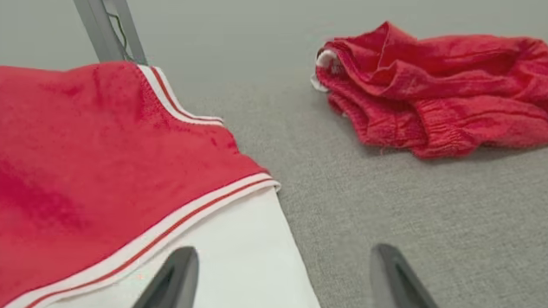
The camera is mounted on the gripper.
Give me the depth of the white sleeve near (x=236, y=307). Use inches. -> 6.8
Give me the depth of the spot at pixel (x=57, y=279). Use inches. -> 7.4
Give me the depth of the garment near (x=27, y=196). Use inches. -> 9.4
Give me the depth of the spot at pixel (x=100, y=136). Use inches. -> 10.5
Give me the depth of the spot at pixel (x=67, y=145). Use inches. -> 10.1
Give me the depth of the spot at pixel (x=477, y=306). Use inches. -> 6.7
